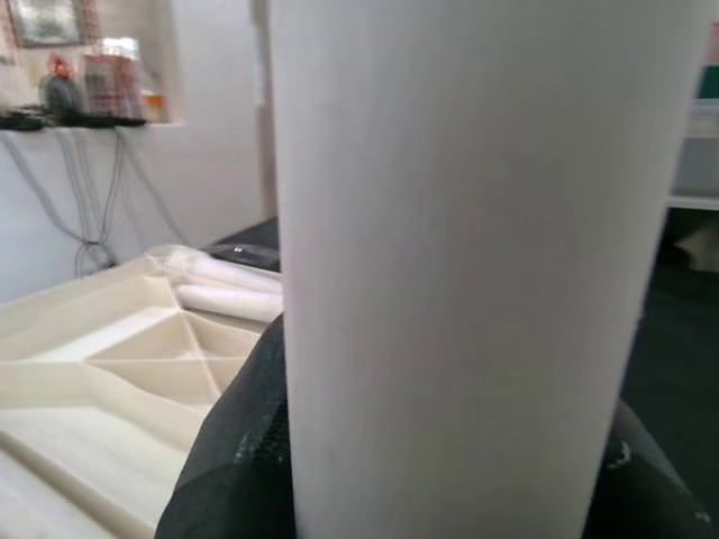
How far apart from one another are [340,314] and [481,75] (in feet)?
0.098

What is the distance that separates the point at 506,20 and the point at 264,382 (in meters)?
0.054

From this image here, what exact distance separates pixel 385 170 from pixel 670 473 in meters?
0.061

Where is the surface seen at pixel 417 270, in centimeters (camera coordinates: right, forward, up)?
(0.6, 5.0, 0.0)

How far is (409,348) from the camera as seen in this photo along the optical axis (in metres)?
0.053

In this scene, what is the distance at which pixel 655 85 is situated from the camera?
0.045 meters

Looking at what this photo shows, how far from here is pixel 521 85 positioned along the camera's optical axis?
44 millimetres

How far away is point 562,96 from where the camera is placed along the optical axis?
4.4cm

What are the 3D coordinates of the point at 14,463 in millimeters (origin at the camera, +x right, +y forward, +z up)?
(-179, 231, -100)

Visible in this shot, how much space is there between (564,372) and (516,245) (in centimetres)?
1.8

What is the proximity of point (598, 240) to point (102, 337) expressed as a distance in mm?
394

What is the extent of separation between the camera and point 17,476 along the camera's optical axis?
0.222m

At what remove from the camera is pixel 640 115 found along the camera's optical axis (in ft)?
0.150

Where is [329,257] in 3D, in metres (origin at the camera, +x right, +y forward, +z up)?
(-0.004, 0.053, 0.001)

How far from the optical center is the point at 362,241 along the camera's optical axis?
50mm

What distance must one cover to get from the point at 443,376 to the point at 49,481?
0.251m

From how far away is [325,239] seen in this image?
0.052 metres

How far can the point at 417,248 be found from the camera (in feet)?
0.162
